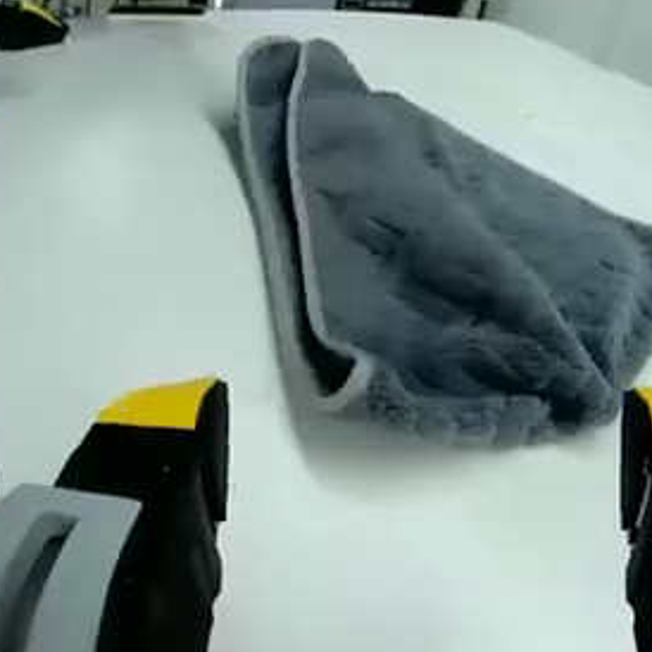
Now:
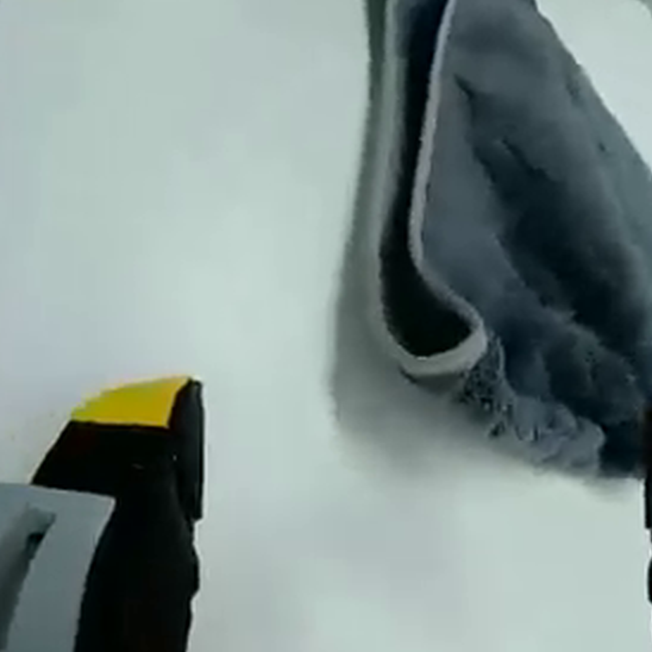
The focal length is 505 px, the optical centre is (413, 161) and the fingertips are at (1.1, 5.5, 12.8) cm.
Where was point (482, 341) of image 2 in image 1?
[367, 367]
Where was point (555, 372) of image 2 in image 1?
[476, 373]
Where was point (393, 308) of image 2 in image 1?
[317, 375]
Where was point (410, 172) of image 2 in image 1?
[300, 276]
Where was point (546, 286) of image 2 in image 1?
[444, 312]
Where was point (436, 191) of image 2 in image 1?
[326, 281]
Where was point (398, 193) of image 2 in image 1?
[297, 295]
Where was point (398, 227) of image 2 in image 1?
[303, 318]
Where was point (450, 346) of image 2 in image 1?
[353, 381]
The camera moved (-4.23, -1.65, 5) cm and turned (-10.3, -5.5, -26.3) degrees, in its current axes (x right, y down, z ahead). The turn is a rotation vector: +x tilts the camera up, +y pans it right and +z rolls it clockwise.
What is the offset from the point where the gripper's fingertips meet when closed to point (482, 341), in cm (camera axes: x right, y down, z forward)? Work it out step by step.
In image 1: (367, 367)
Lens distortion: too large to triangulate
Depth ≈ 12.8 cm
Right of the camera ≈ 1.8 cm
Down from the camera ≈ 4.8 cm
Offset = (right, down, depth) - fingertips = (1.8, 4.8, 12.8) - (1.1, 5.5, 12.8) = (0.7, -0.7, 0.0) cm
Between the fingers? yes
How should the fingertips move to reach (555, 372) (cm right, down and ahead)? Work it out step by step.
In image 1: (476, 373)
Lens distortion: too large to triangulate
Depth ≈ 17.1 cm
Right of the camera ≈ 5.3 cm
Down from the camera ≈ 7.8 cm
Offset = (right, down, depth) - fingertips = (5.3, 7.8, 17.1) - (1.1, 5.5, 12.8) = (4.2, 2.3, 4.3) cm
Between the fingers? no
